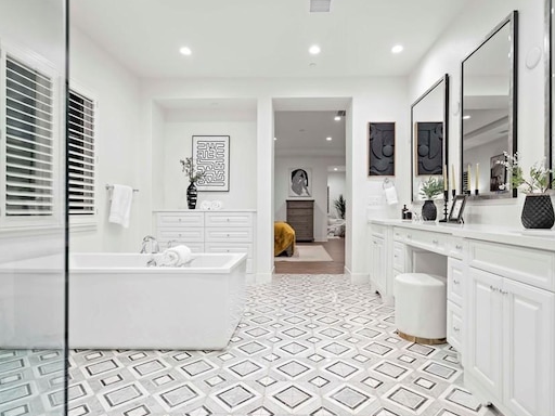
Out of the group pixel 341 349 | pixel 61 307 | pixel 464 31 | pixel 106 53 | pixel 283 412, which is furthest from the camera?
pixel 106 53

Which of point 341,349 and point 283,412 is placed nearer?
point 283,412

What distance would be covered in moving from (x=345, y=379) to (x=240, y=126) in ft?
13.3

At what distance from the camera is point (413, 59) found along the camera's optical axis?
375cm

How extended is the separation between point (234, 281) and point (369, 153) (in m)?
2.72

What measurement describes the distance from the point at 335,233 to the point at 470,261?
987cm

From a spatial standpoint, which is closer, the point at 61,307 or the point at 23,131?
the point at 61,307

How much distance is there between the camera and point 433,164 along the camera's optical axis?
11.3 feet

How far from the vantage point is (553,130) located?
1769 mm

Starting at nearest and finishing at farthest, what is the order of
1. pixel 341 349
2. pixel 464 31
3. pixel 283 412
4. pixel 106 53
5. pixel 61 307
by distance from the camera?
pixel 61 307 → pixel 283 412 → pixel 341 349 → pixel 464 31 → pixel 106 53

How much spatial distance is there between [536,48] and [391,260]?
1958mm

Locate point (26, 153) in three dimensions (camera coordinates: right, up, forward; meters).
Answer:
(-1.15, 0.25, 1.52)

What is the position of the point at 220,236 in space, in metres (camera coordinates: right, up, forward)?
(-0.78, -0.40, 4.43)

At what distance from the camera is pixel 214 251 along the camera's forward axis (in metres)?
4.44

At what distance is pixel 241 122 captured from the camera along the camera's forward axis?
5007 millimetres

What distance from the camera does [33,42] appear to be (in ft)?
5.13

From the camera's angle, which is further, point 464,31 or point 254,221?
point 254,221

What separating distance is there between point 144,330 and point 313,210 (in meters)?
7.84

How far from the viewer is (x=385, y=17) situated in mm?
2956

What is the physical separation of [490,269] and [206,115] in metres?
4.48

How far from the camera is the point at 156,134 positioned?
469cm

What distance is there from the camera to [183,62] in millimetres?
4013

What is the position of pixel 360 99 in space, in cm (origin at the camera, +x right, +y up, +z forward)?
(113, 148, 430)
